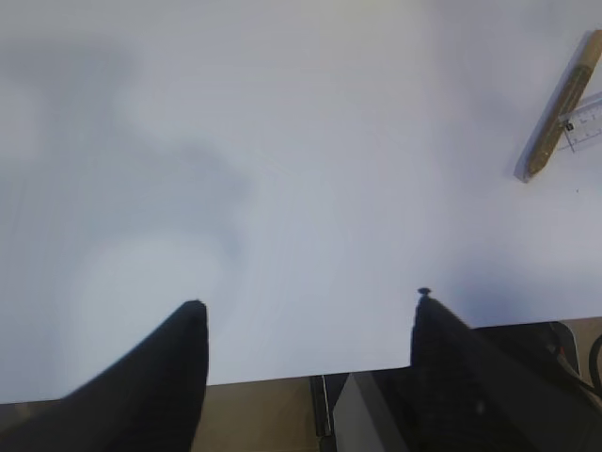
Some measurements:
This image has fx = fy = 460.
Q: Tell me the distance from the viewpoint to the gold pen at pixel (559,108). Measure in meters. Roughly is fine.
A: That's 0.35 meters.
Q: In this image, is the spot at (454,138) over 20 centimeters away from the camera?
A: Yes
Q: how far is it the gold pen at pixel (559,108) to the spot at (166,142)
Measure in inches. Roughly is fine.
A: Estimated: 12 inches.
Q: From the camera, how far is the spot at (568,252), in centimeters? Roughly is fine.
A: Looks like 36 centimeters.
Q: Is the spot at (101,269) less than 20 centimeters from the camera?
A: No
